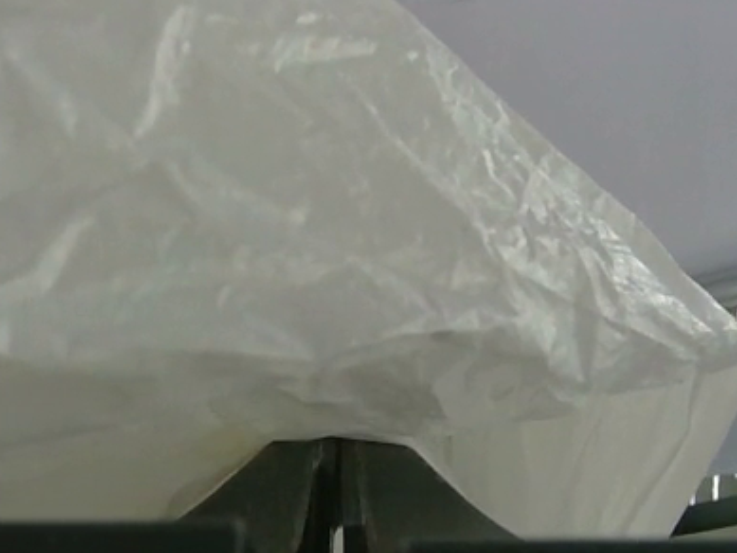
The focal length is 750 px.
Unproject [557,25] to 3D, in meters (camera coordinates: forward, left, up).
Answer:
(0.624, -0.157, 0.208)

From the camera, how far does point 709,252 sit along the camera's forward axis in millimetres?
806

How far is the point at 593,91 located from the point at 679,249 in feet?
0.754

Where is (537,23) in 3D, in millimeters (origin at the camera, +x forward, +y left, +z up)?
(622, -139, 209)

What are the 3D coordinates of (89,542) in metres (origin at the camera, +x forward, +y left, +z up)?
(0.033, 0.013, -0.012)

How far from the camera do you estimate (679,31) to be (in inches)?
24.98

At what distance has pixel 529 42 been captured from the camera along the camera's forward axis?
63.3 cm

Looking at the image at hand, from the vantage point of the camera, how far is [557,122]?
2.251 ft

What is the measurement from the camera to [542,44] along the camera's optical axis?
0.635 m

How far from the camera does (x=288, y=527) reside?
0.076 metres

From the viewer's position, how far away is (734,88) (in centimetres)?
67.4

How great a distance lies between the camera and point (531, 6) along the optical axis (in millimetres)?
612

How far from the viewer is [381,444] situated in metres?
0.106

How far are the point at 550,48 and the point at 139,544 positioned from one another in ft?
2.161
